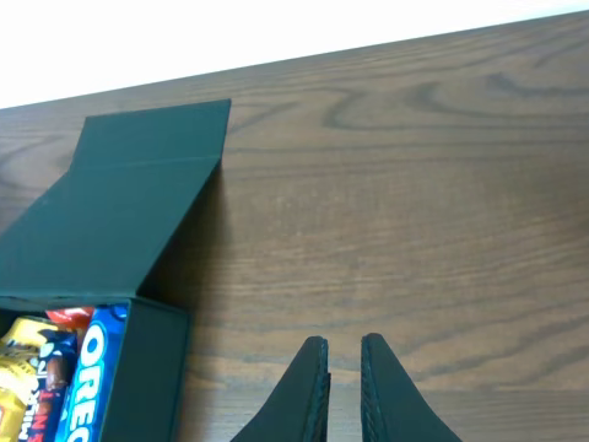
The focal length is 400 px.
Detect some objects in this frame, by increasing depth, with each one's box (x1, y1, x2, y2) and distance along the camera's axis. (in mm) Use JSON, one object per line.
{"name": "blue Oreo package", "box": [55, 304, 128, 442], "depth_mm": 276}
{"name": "dark blue snack package", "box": [17, 329, 77, 442], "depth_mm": 305}
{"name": "red snack package", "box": [47, 307, 94, 329], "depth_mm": 338}

